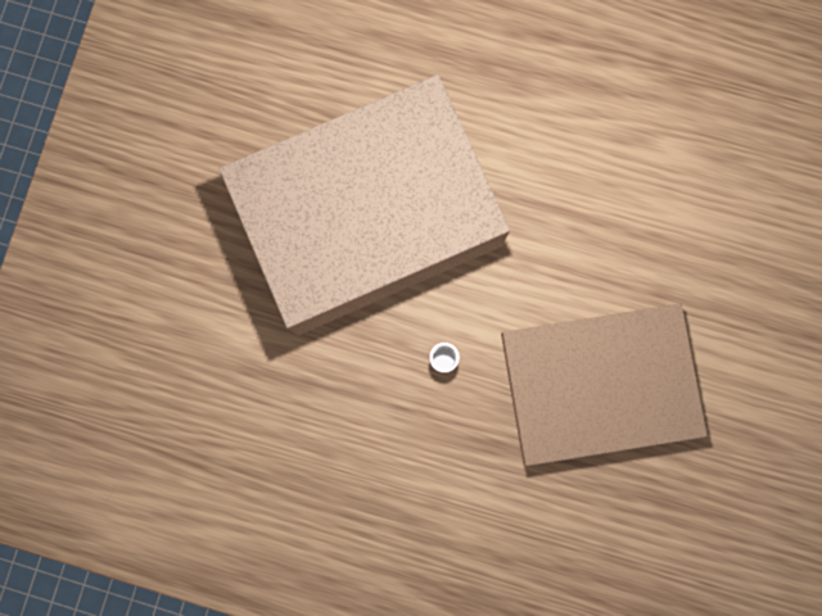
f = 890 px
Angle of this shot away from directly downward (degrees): 6
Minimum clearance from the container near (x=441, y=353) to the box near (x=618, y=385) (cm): 5.4
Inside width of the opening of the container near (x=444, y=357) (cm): 2.8
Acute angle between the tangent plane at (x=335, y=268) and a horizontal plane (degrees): 0
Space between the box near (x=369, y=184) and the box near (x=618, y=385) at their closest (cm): 9.3
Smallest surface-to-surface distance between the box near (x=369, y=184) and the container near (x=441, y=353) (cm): 7.7
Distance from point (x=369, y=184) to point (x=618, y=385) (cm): 35.7
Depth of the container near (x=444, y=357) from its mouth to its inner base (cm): 3.2
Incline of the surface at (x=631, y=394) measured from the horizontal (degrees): 0
